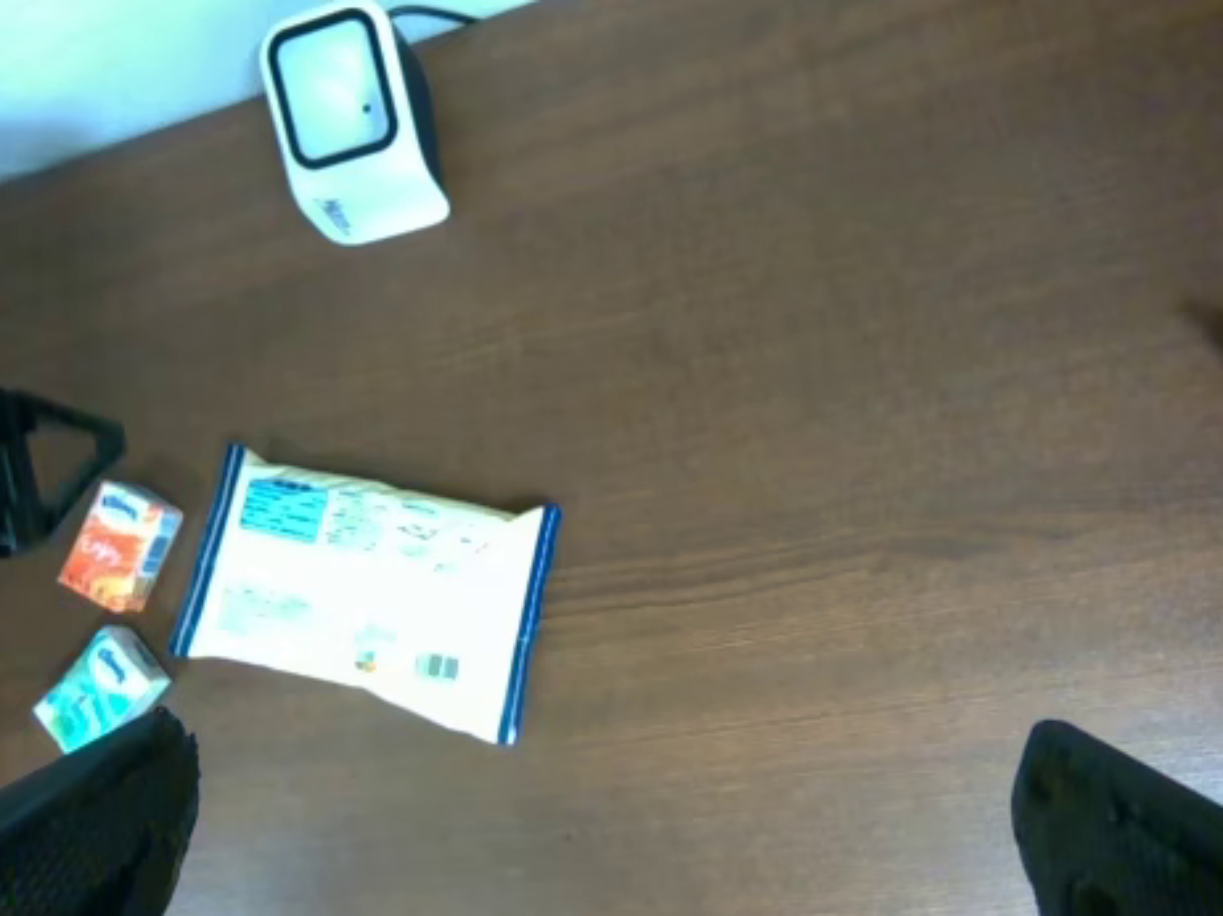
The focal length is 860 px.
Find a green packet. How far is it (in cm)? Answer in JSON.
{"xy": [112, 687], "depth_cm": 54.5}
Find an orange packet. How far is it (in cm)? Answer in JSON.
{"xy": [123, 541], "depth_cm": 56.2}
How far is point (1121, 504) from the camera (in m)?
0.450
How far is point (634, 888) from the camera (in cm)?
47.6
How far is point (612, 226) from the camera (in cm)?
54.7
